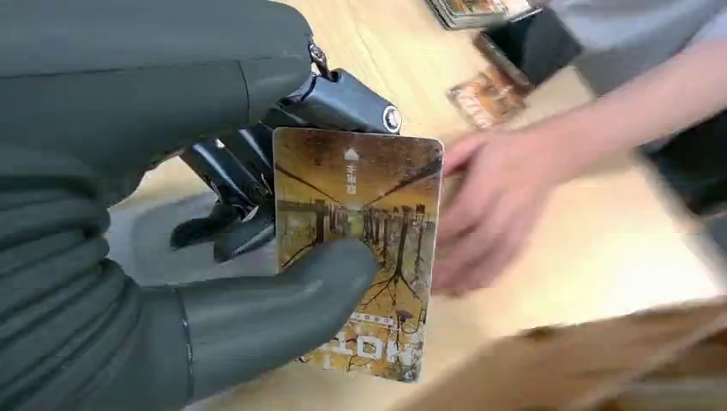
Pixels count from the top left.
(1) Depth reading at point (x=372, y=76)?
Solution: ~26.7cm
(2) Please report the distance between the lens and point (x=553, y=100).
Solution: ~36.1cm
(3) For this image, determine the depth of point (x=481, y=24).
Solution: ~36.2cm
